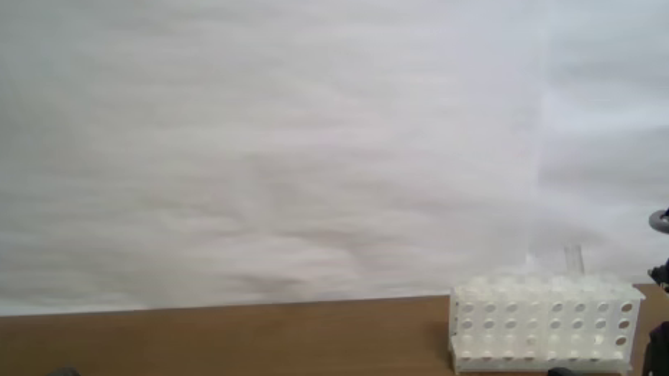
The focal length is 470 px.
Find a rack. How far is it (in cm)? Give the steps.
Location: (545, 323)
Edges: (449, 322), (638, 322)
Size in pixels = 638 - 449 = 189 px
Actual size ≈ 18.9 cm
Depth = focal length * actual size / size in pixels = 470 * 18.9 / 189 = 47.0 cm
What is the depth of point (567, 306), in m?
0.478
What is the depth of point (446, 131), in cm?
61.6
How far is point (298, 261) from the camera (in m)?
0.678
